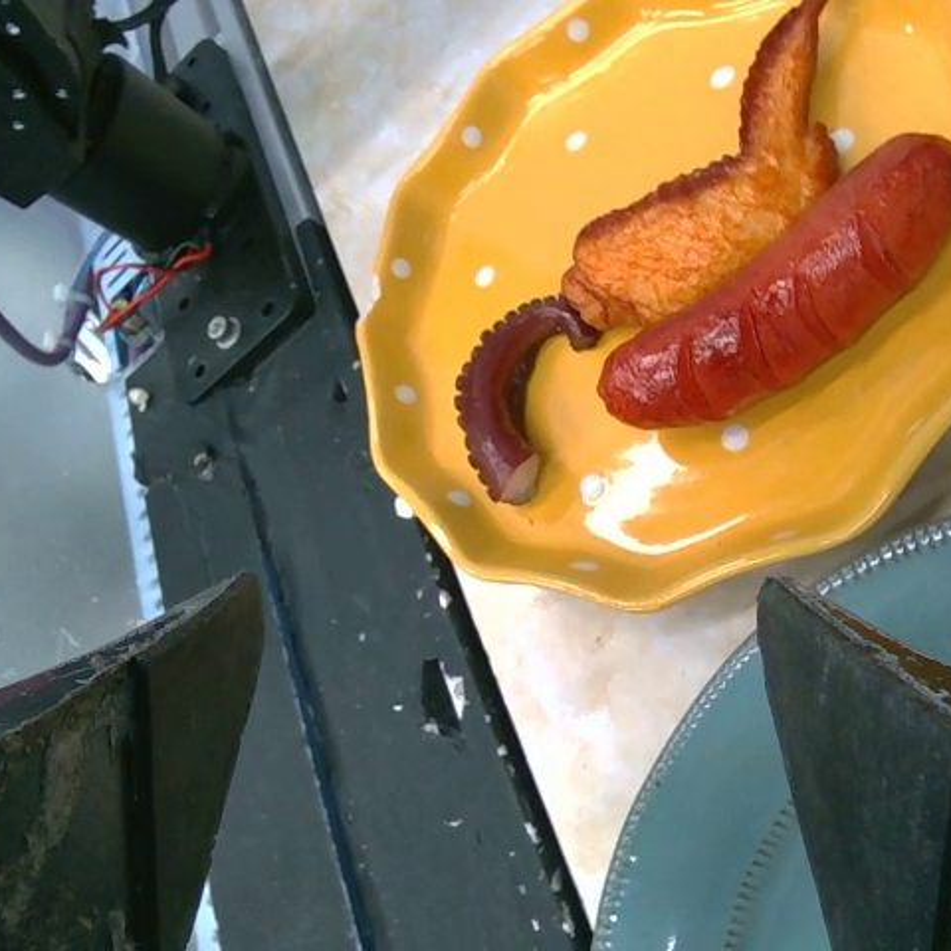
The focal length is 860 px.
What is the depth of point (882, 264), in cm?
18.3
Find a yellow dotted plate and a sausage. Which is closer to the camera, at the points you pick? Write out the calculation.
Yellow dotted plate: at (597, 109), depth ≈ 26.9 cm
Sausage: at (791, 312), depth ≈ 18.8 cm
Compare the depths: 18.8 < 26.9
Answer: sausage
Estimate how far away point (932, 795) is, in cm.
8.7
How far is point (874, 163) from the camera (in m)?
0.184
